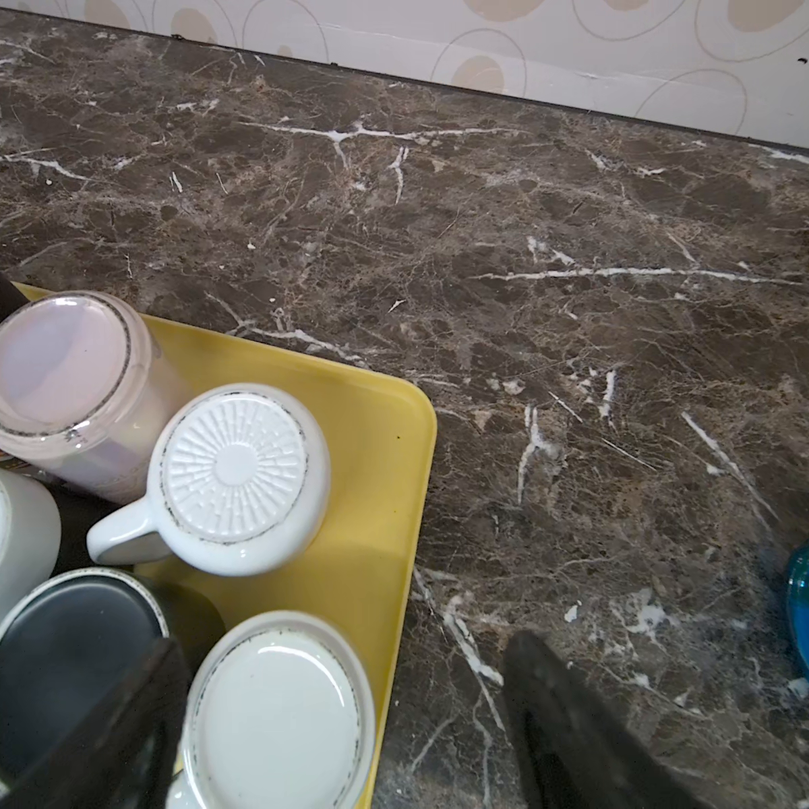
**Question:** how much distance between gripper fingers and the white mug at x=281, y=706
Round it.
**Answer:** 5 inches

